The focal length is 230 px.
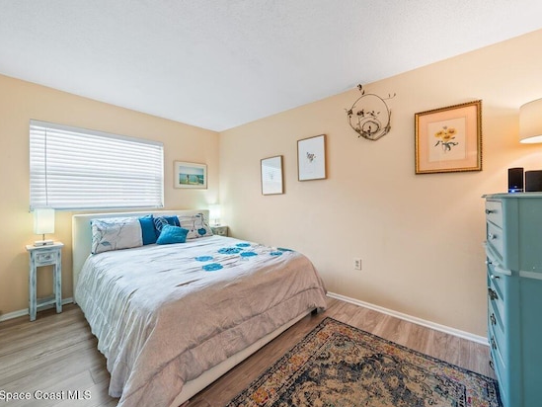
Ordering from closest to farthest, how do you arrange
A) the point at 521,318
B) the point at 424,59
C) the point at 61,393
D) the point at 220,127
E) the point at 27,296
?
1. the point at 521,318
2. the point at 61,393
3. the point at 424,59
4. the point at 27,296
5. the point at 220,127

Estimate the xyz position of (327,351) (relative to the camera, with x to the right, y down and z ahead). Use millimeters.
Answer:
(443, 1155, 1822)

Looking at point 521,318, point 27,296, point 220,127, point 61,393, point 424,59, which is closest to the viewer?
point 521,318

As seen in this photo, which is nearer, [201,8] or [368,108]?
[201,8]

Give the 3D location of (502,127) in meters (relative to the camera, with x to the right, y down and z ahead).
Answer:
(1.85, -0.60, 1.84)

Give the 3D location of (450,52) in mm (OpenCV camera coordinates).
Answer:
(1553, -1300, 1988)

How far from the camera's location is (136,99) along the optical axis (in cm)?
291

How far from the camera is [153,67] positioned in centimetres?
222

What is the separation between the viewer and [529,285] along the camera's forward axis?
1.05 metres

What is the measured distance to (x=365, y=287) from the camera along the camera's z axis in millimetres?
2584

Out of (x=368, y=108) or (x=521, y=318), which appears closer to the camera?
(x=521, y=318)

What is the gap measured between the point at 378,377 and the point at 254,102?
3.03 m

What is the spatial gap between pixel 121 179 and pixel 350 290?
130 inches

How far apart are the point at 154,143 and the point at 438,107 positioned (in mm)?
3539

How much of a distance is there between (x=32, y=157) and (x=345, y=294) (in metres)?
3.82

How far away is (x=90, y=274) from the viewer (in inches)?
90.1

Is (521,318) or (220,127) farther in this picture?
(220,127)

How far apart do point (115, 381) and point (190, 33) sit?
235 cm

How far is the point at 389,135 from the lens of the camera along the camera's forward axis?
240 centimetres

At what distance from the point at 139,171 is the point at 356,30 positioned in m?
3.14

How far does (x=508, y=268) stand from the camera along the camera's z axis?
1.09 meters

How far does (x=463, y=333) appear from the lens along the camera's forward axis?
6.55ft

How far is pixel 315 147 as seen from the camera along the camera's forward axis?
116 inches
